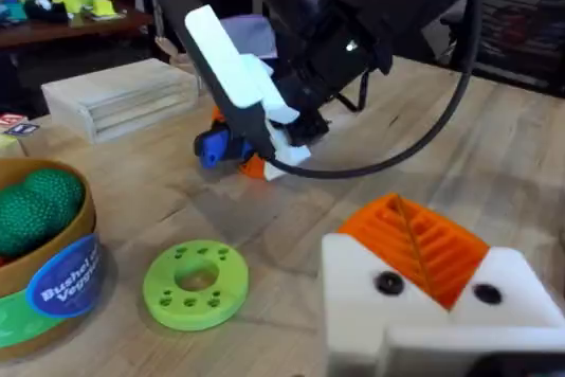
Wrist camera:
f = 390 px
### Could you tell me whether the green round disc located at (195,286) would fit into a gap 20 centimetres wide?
yes

